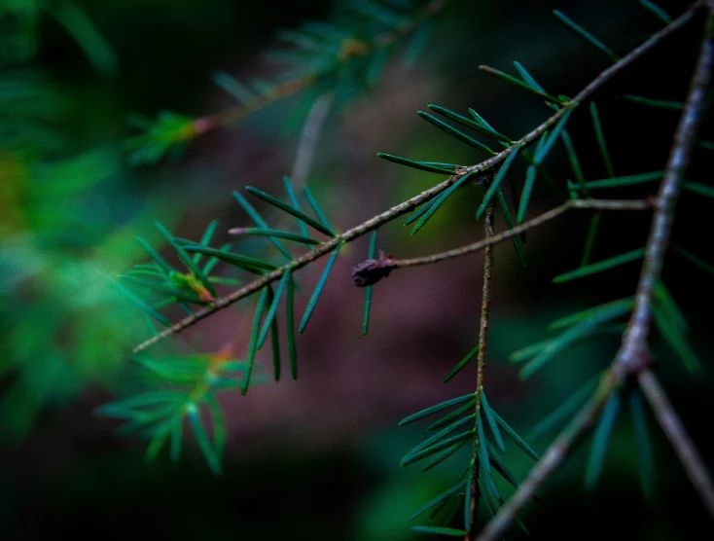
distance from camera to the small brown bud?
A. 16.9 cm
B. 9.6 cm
B
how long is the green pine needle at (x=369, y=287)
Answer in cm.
1.9 cm
